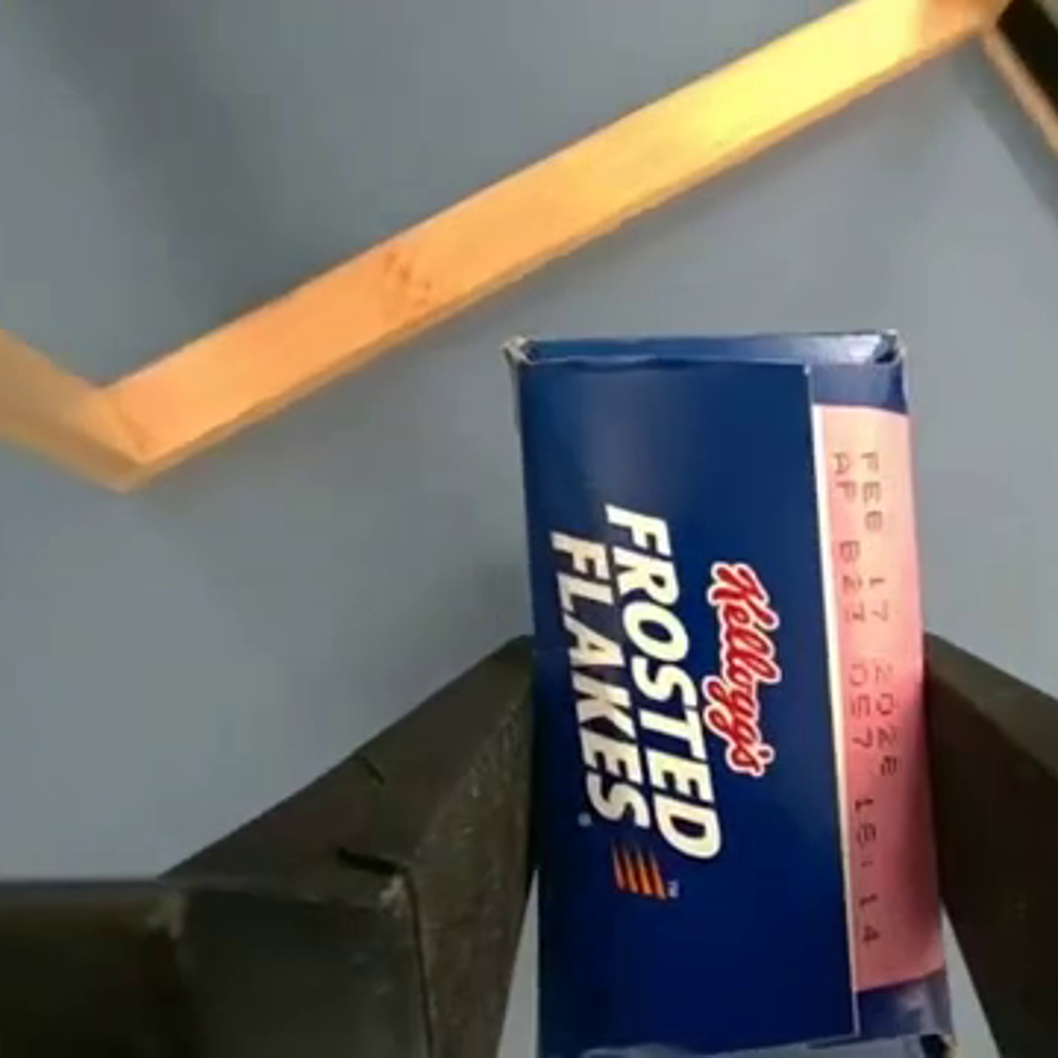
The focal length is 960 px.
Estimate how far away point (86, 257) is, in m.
0.223
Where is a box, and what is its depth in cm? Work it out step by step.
Location: (718, 771)
Edge pixels: (540, 699), (921, 681)
Apparent size = √((921 - 540)² + (699 - 681)²) = 381 px
True size ≈ 3.7 cm
Distance = focal length · true size / apparent size = 960 · 3.7 / 381 = 9.3 cm
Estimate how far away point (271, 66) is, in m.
0.236
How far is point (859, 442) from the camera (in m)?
0.091
